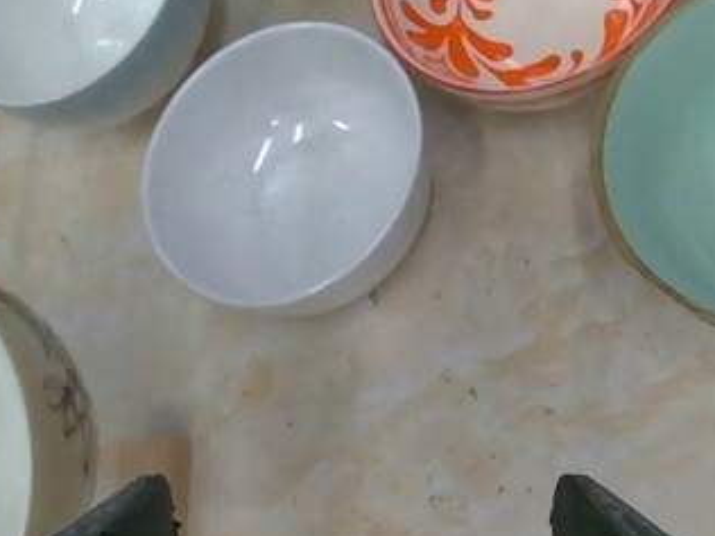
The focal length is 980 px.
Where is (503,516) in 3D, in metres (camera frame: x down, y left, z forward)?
(0.087, -0.051, 0.334)

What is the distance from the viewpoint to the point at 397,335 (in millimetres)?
373

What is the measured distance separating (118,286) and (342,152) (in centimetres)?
11.5

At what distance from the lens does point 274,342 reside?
1.286 ft

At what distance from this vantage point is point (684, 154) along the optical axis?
31.6 cm

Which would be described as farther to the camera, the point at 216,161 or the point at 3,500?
the point at 216,161

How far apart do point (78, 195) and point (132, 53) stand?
3.78 inches

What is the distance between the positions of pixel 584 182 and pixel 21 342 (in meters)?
0.213

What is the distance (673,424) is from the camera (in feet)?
1.063

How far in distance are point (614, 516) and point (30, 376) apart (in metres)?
0.166

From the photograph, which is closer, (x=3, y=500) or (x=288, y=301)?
(x=3, y=500)

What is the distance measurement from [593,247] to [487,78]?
0.245ft

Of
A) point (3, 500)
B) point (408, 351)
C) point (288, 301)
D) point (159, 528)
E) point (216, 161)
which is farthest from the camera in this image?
point (216, 161)

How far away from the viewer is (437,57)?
1.208 ft

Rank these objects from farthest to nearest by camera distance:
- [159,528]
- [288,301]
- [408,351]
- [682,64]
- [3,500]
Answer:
[408,351], [288,301], [682,64], [3,500], [159,528]

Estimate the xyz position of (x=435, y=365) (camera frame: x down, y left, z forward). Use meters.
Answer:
(0.037, -0.029, 0.363)

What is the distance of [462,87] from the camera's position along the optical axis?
1.091ft

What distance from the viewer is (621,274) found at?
1.144ft

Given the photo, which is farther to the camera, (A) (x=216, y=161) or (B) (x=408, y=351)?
(A) (x=216, y=161)

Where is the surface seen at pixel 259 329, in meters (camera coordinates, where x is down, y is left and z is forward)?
(0.025, 0.039, 0.397)

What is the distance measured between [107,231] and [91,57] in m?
0.083

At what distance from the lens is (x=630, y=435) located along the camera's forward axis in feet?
1.077

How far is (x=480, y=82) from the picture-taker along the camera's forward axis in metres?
0.367
